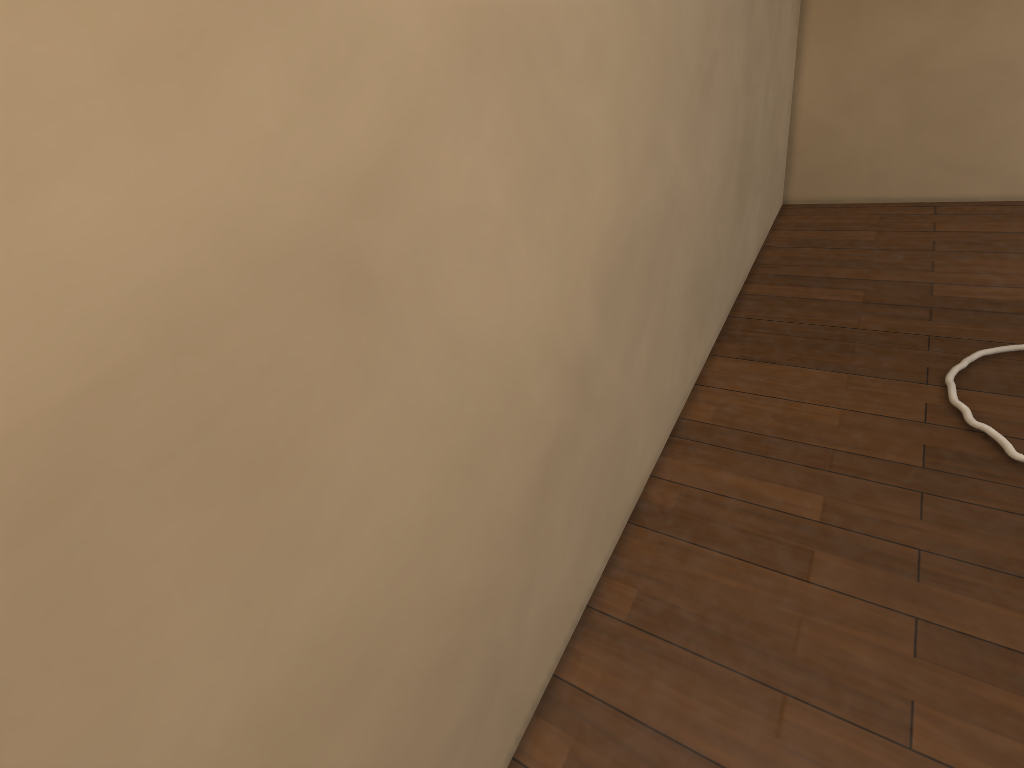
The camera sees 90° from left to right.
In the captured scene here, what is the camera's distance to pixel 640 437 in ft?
4.621

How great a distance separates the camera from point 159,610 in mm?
423

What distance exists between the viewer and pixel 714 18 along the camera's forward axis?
52.06 inches

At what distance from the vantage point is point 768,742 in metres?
0.986

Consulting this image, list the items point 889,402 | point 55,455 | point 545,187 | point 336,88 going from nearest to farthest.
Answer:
point 55,455 → point 336,88 → point 545,187 → point 889,402

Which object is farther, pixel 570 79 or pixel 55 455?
pixel 570 79

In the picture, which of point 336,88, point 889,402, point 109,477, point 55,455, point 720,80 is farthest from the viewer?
point 889,402

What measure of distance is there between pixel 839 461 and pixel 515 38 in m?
1.365

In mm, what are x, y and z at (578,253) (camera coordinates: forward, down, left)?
(924, -235, -120)

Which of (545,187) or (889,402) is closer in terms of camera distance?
(545,187)

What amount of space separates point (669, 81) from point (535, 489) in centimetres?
94.3

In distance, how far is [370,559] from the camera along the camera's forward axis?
617mm

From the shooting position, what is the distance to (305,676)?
564 millimetres

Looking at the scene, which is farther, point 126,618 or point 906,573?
point 906,573

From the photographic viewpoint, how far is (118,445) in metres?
0.378

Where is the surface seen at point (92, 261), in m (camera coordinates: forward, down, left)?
(0.347, -0.083, 0.284)

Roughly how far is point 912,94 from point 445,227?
2650 millimetres

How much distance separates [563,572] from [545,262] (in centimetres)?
67.6

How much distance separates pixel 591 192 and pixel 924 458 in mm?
1203

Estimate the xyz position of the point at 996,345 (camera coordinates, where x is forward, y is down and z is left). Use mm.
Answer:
(1637, -123, -1548)

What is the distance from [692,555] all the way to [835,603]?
31.5 centimetres

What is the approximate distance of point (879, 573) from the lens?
3.870 feet

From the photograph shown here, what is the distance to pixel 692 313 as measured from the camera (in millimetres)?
1635
